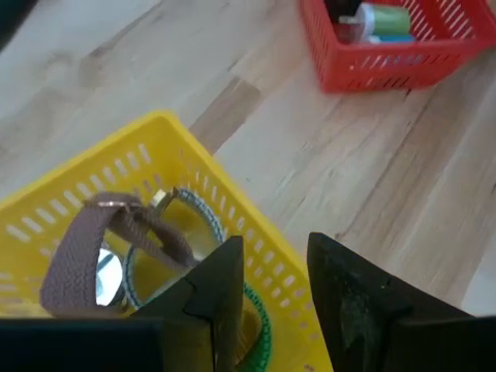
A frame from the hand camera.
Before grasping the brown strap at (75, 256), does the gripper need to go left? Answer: Yes.
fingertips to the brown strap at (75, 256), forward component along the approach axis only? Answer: Around 0.5 inches.
